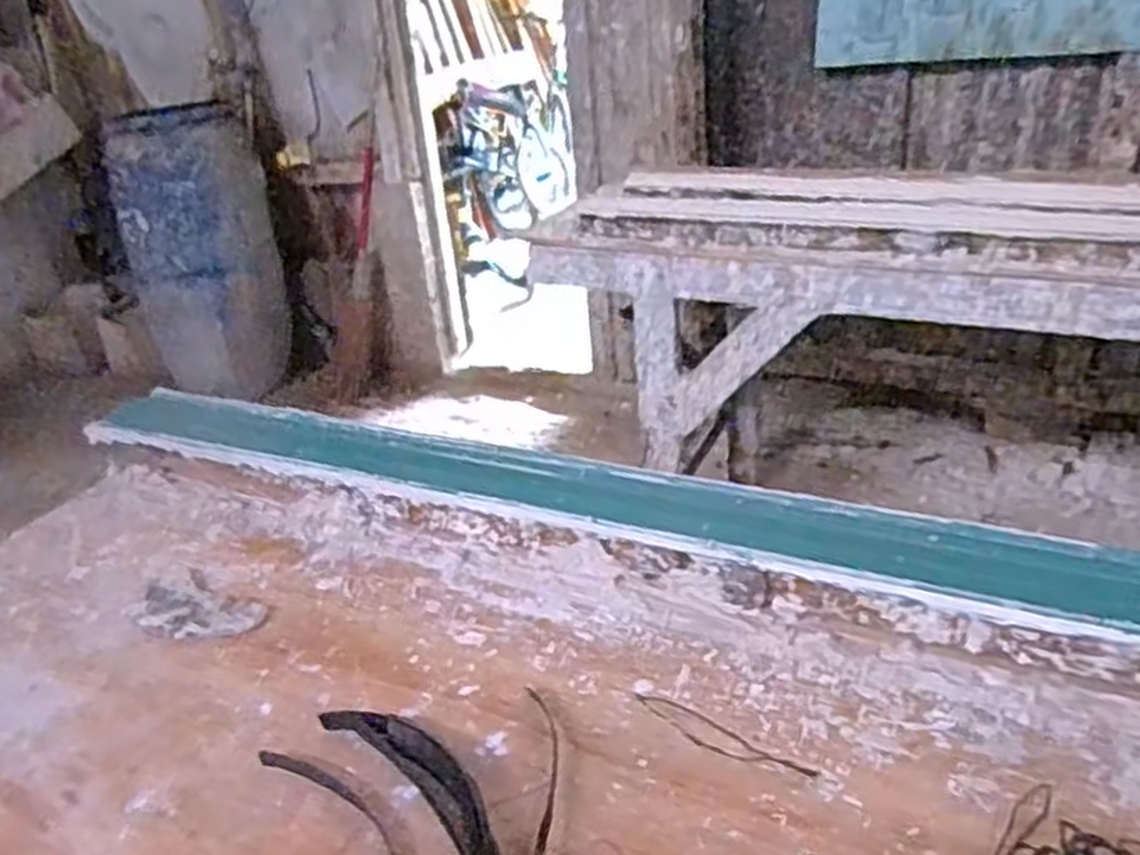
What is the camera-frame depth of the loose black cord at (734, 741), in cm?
58.8
